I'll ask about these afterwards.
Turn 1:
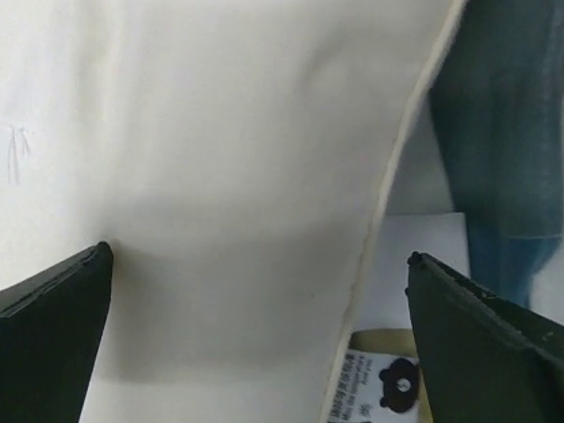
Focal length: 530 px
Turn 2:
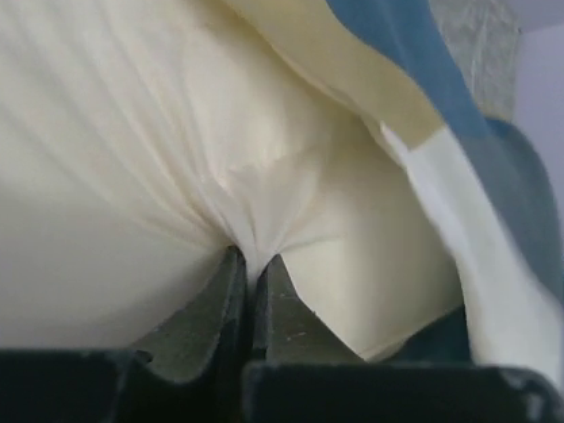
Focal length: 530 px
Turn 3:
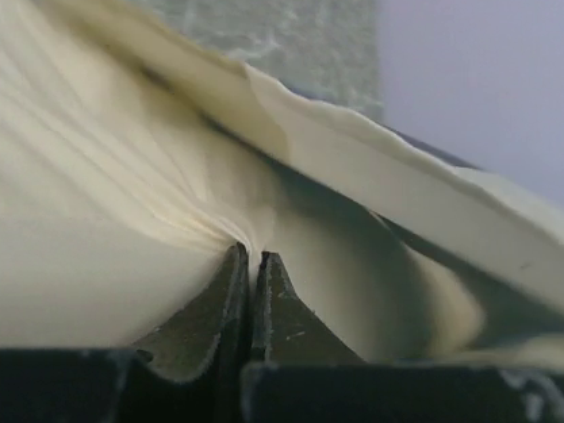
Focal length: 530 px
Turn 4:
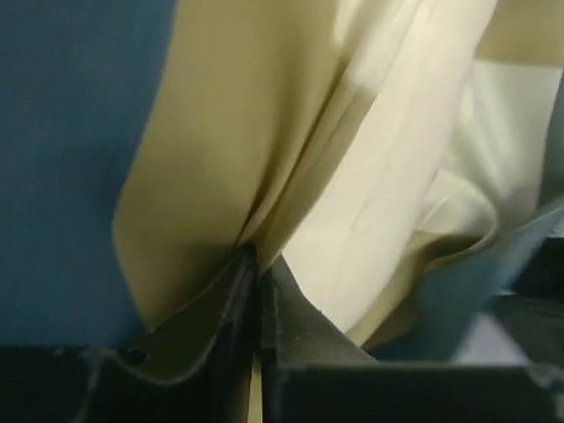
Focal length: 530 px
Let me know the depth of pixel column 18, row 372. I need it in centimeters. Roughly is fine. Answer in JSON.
{"result_cm": 3}
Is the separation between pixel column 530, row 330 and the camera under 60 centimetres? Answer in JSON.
{"result": true}
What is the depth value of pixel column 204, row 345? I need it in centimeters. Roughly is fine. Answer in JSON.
{"result_cm": 8}
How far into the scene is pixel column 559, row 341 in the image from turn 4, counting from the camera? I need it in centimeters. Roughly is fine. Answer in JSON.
{"result_cm": 27}
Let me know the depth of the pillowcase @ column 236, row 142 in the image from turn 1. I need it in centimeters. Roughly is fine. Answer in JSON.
{"result_cm": 15}
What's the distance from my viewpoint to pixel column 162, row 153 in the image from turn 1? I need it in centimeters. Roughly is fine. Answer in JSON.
{"result_cm": 15}
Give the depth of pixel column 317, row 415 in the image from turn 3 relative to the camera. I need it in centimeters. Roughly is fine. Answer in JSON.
{"result_cm": 3}
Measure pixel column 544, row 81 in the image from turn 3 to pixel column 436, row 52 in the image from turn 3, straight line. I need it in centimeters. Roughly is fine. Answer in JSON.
{"result_cm": 17}
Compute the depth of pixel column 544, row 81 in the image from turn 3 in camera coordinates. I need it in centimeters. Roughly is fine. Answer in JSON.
{"result_cm": 70}
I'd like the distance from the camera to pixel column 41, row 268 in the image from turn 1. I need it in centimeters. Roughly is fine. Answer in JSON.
{"result_cm": 16}
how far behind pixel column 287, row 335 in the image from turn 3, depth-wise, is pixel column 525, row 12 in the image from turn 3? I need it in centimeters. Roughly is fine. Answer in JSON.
{"result_cm": 63}
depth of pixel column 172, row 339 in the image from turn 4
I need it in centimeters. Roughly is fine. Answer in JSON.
{"result_cm": 8}
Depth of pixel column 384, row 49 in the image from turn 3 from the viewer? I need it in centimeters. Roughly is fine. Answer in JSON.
{"result_cm": 87}
